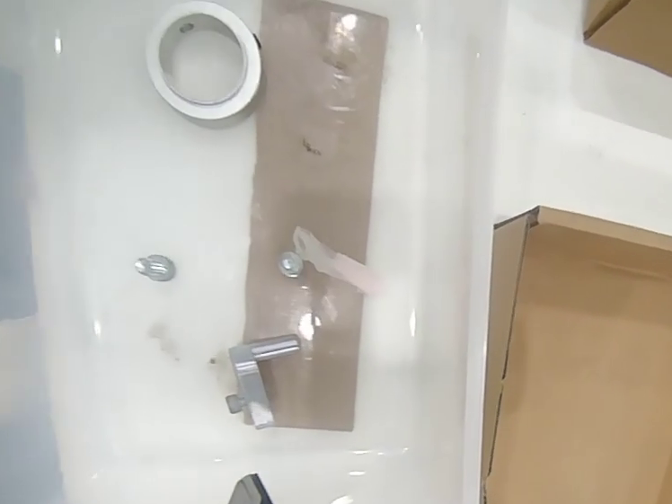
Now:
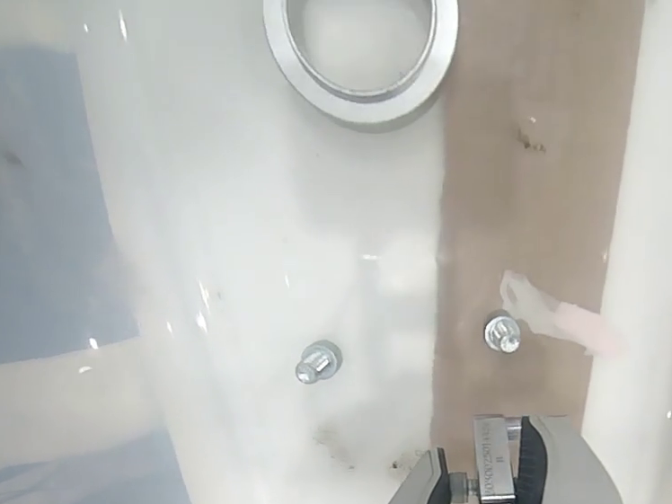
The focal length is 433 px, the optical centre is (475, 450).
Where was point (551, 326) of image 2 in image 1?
[331, 268]
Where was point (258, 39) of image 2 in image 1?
[142, 62]
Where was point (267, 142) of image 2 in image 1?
[139, 121]
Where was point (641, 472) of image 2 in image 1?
[405, 391]
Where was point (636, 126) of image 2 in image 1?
[378, 148]
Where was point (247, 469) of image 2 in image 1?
[92, 352]
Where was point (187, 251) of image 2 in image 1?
[73, 181]
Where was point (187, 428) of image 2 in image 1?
[48, 310]
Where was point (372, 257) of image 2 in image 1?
[204, 203]
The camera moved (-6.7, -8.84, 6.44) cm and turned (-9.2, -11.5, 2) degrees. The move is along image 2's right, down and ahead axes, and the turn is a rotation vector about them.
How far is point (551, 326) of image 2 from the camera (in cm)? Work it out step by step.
Match in image 1: (331, 268)
Lens distortion: small
Without the rotation = (331, 268) rotated by (9.2, 11.5, -2) degrees = (407, 195)
Shift in x = 407 - 551 = -144 px
Pixels from centre = 407 - 475 = -68 px
Depth = (focal length · move right - pixels from centre · move ahead) / shift = (433 · (-6.7) - (-68) · 6.44) / (-144) = (-2901.1 - (-437.92)) / (-144) = -2463.18 / (-144) = 17.1 cm
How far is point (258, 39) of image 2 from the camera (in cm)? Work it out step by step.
Match in image 1: (142, 62)
Lens distortion: too large to triangulate
Estimated depth ≈ 11.1 cm
